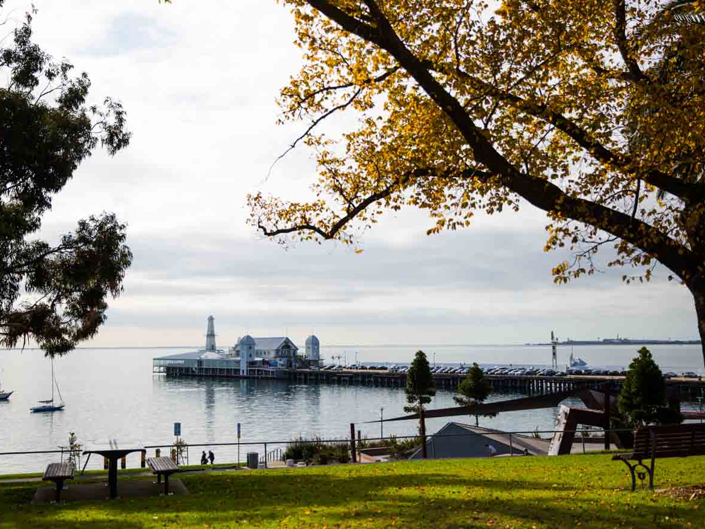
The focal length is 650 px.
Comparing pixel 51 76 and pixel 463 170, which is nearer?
pixel 463 170

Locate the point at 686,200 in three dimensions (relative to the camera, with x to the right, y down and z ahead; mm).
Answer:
(4579, -877, 8963)

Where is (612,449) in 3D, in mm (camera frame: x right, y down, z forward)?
(8332, 5948, 20988)

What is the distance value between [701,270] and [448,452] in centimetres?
1849

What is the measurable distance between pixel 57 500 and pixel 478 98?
355 inches

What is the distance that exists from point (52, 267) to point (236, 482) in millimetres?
10197

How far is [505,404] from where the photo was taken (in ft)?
79.4

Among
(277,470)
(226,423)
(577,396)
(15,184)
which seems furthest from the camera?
(226,423)

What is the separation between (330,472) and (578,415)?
11027mm

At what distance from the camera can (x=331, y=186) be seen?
10851mm

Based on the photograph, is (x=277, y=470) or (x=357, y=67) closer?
(x=357, y=67)

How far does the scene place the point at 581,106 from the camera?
32.2ft

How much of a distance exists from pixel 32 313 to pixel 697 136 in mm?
17710

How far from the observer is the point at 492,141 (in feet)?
29.9

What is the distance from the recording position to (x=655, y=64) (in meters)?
10.6

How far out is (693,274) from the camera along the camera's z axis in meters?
8.66

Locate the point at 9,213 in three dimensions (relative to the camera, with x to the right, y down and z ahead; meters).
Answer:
(-8.71, -1.30, 16.59)

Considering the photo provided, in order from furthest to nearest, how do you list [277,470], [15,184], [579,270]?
[15,184] > [277,470] > [579,270]

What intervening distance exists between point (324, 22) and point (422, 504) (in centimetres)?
711

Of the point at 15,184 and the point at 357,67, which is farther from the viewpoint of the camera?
the point at 15,184

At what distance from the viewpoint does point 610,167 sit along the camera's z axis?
9.08 m

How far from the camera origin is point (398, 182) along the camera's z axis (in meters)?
10.1

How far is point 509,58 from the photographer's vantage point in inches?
390
